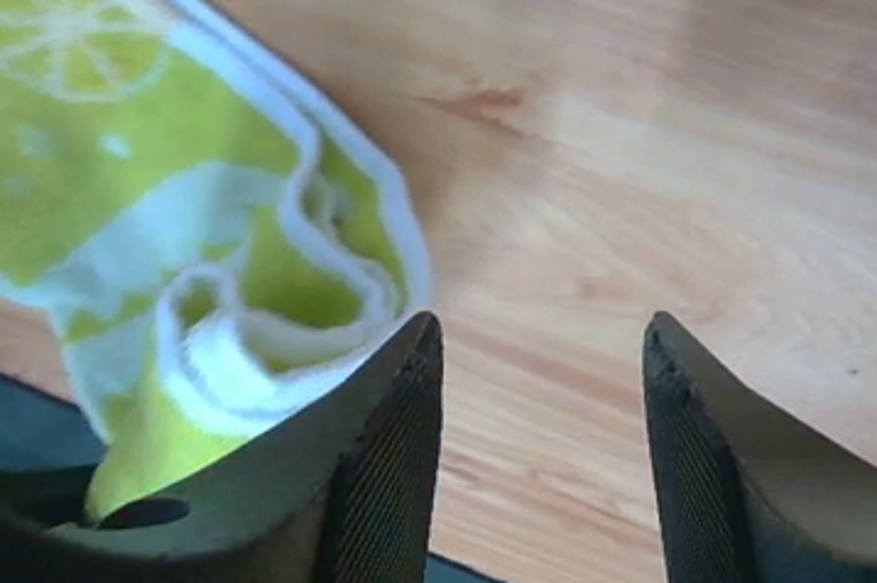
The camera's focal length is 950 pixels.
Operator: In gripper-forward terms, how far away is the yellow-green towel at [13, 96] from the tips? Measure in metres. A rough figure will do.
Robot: Around 0.09 m forward.
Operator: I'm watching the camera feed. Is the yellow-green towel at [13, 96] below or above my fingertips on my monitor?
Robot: The yellow-green towel at [13, 96] appears above the fingertips in the picture.
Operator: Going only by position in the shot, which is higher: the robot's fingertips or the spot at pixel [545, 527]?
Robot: The robot's fingertips are higher in the shot.
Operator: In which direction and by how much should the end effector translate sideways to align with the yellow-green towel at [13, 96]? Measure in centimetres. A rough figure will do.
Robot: That's 13 cm left.
